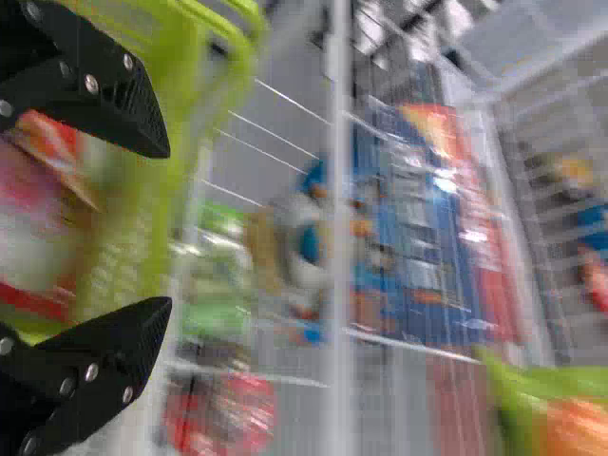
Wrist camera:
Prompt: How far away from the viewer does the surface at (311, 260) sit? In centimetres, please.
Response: 42.1 centimetres

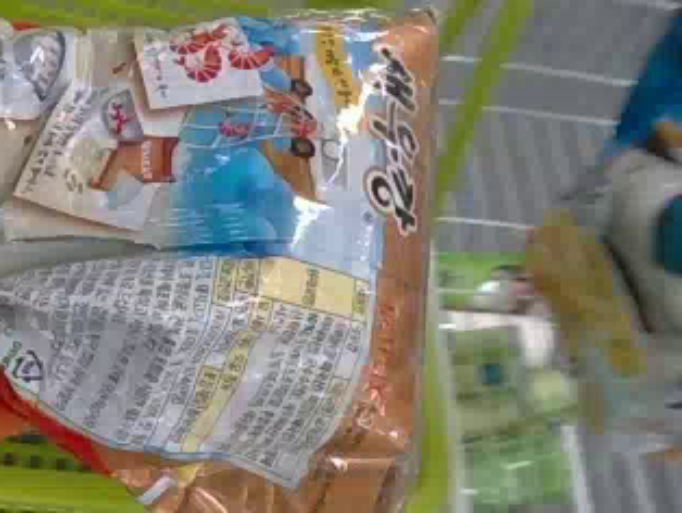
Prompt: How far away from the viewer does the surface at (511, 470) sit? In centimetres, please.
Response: 75.4 centimetres

